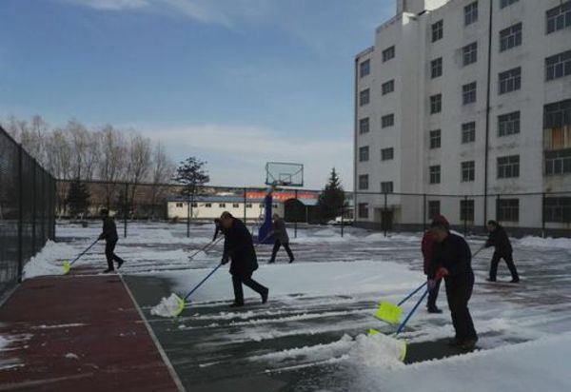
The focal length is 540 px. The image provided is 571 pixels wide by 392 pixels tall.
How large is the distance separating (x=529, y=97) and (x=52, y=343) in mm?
37843

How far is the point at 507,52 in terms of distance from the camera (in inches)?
1567

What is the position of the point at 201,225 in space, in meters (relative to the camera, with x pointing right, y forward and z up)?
(-8.14, 52.53, -2.81)

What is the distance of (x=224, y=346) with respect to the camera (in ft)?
21.8

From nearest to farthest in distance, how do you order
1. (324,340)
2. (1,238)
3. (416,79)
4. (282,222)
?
1. (324,340)
2. (1,238)
3. (282,222)
4. (416,79)

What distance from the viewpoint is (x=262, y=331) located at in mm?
7422

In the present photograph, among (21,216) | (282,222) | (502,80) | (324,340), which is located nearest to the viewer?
(324,340)

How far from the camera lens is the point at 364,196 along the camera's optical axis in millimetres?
54812

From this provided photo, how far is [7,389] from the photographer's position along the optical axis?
501 cm

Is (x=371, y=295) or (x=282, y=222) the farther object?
(x=282, y=222)

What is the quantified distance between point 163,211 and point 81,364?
205 ft

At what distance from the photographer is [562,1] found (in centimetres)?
3528

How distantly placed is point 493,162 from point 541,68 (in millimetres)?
7475

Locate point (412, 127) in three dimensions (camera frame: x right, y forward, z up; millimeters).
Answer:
(11549, 49406, 6272)

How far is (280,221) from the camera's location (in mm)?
16891

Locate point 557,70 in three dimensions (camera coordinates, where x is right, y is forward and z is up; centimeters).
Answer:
(1787, 3575, 823)

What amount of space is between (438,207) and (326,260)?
3038cm

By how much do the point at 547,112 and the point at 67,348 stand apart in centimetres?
3681

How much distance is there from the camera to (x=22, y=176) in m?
12.1

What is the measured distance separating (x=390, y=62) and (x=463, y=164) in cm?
1317

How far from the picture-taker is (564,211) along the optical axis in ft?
114

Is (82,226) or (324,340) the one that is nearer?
(324,340)

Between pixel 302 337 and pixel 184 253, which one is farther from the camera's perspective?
pixel 184 253
